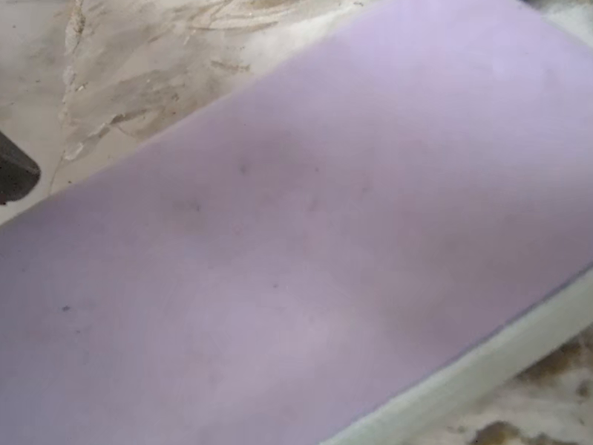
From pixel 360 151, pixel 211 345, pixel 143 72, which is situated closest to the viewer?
pixel 211 345

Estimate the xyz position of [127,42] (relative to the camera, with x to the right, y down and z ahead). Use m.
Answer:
(-0.075, -0.073, 0.228)

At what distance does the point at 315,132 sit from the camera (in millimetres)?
110

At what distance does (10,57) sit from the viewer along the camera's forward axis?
0.251 meters

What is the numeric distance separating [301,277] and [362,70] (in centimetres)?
5.1

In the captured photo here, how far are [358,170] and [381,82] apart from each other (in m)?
0.023

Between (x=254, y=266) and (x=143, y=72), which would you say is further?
(x=143, y=72)

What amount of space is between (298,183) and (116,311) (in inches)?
1.66

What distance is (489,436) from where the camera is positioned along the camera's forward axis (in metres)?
0.103

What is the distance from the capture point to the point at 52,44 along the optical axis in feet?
0.807

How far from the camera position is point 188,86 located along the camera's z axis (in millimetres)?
199

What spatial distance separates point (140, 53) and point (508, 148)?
0.173 meters

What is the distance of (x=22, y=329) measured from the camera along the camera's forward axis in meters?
0.091

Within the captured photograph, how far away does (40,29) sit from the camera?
0.847ft

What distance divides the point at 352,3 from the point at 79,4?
146 millimetres

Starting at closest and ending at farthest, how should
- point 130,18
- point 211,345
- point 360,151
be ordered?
point 211,345 → point 360,151 → point 130,18

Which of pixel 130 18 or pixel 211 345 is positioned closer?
pixel 211 345

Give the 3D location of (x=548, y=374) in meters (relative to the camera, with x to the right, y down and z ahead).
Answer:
(0.055, 0.031, 0.107)

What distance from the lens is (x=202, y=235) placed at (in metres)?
0.099

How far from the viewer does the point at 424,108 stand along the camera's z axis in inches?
4.16

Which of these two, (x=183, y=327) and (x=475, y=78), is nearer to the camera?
(x=183, y=327)

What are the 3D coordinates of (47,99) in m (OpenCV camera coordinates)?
(-0.108, -0.049, 0.222)

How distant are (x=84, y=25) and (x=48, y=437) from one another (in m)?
0.216
